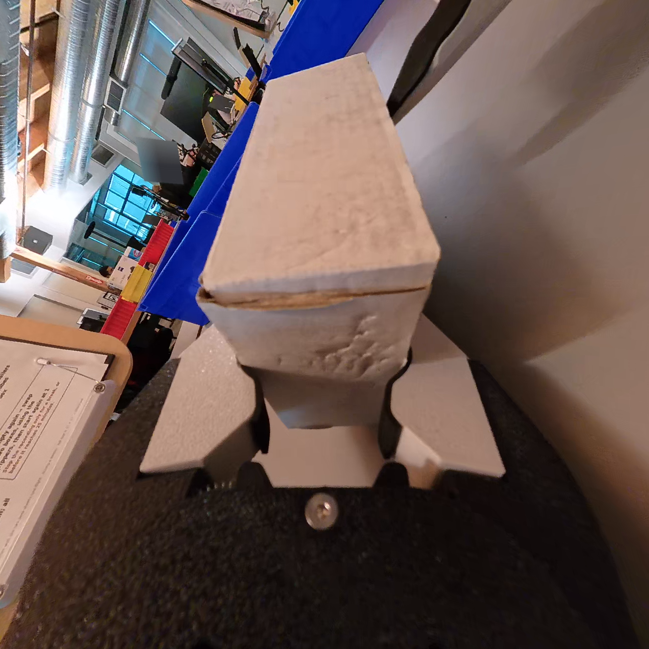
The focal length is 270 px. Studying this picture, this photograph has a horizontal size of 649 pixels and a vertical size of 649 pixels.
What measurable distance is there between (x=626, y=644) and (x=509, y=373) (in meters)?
0.08

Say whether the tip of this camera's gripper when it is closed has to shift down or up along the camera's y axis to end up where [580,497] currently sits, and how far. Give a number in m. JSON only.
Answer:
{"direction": "down", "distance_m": 0.050}

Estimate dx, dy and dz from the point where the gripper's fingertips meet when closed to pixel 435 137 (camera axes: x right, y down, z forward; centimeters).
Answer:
(8.3, -12.6, 5.1)

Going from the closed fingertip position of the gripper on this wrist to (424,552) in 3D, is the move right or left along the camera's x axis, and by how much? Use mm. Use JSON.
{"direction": "right", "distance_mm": 16}

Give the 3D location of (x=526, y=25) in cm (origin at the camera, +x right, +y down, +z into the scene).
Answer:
(13.2, -19.6, 17.8)

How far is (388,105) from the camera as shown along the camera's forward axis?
11.2 centimetres

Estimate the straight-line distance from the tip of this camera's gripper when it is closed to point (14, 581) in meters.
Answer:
0.40

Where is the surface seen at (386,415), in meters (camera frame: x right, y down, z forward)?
(0.017, 0.025, 0.074)

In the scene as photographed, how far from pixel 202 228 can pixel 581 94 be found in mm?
284

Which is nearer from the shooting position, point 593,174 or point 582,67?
point 593,174

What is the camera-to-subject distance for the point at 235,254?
0.206ft

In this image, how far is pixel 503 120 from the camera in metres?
0.16

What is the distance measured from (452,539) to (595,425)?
74mm

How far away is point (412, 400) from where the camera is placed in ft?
0.25

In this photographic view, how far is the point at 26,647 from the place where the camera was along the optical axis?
0.127 feet

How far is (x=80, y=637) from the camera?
37 millimetres

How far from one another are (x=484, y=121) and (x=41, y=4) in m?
6.60

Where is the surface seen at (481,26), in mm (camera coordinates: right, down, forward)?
(54, -103, 94)

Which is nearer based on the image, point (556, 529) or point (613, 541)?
point (556, 529)

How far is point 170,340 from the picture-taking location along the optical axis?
225.6cm

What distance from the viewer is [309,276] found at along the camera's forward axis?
2.25 inches

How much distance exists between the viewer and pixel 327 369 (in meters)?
0.09

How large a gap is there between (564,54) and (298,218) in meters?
0.20

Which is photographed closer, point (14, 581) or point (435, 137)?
point (435, 137)

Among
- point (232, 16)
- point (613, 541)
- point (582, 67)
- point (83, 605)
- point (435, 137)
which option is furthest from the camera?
point (232, 16)

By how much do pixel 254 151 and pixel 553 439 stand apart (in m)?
0.14

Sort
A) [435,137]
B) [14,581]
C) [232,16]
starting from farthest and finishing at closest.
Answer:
[232,16]
[14,581]
[435,137]
